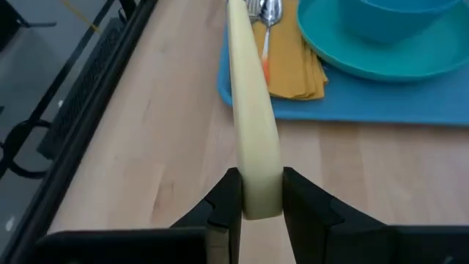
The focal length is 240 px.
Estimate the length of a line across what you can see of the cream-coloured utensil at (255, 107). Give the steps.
Real size ≈ 1.8 cm
Endpoints: (234, 110), (271, 105)
Size in pixels = √((271 - 234)² + (110 - 105)²) = 37 px
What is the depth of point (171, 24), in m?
0.44
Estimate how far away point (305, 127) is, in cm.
30.7
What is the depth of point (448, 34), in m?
0.35
